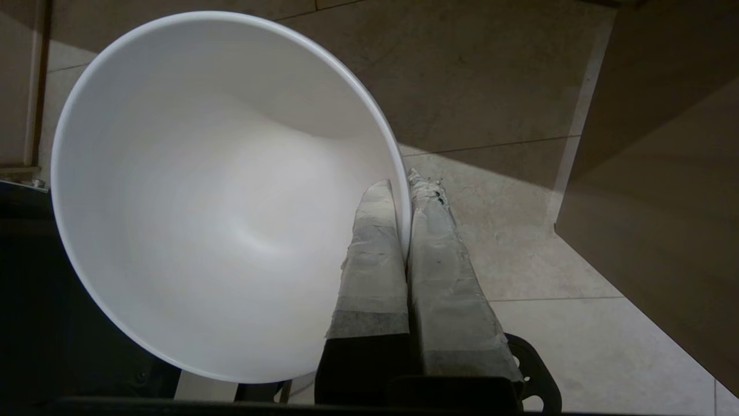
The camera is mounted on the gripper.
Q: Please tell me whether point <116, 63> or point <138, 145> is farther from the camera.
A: Point <138, 145>
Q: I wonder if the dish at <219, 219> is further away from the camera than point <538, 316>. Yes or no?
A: No
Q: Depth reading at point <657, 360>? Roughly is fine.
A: Approximately 76 centimetres
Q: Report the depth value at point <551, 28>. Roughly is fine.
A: Approximately 72 centimetres
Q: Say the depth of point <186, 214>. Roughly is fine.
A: Approximately 16 centimetres
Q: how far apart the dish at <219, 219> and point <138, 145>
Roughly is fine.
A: Approximately 4 centimetres
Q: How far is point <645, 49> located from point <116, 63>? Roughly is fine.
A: Approximately 63 centimetres
